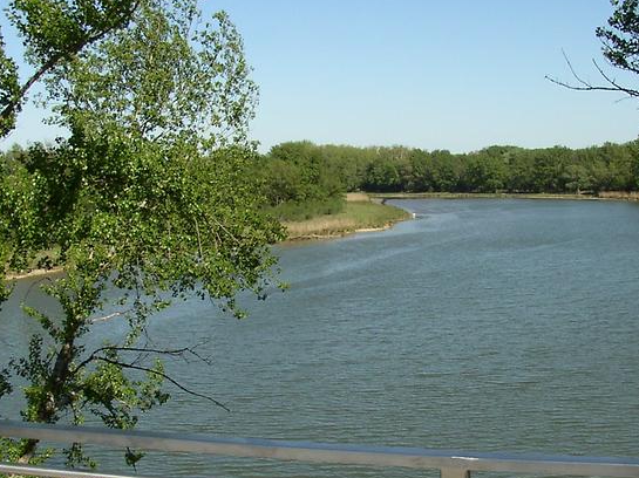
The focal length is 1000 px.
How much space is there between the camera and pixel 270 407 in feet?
57.2

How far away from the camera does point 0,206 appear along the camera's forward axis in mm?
9783

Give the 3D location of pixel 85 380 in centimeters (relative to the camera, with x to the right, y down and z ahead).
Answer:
(-249, 150, 1068)

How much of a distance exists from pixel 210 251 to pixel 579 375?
10437mm

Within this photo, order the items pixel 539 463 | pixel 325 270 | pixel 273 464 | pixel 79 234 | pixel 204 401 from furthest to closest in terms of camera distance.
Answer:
1. pixel 325 270
2. pixel 204 401
3. pixel 273 464
4. pixel 79 234
5. pixel 539 463

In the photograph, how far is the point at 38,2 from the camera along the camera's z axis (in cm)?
975

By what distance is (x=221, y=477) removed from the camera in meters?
12.9

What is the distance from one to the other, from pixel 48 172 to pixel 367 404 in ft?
29.0

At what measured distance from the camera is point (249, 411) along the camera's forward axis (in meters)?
17.1

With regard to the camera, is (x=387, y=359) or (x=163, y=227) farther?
(x=387, y=359)

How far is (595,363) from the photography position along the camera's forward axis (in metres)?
19.7

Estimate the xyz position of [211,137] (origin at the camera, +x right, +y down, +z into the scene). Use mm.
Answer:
(-1377, -1294, 12916)

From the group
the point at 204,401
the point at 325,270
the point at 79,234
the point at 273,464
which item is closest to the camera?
the point at 79,234

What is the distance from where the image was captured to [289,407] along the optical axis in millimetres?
17422

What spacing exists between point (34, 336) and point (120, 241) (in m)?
1.86

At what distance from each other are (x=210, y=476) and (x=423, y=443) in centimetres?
384

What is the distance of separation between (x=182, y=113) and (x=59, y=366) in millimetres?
5820

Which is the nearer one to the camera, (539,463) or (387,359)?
(539,463)

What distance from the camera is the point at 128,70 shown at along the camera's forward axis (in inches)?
639

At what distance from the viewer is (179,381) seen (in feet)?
63.7

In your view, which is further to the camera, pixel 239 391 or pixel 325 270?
pixel 325 270

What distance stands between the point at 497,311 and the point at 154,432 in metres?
24.0

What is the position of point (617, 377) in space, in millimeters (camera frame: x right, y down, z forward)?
(5595, 2609, 18610)
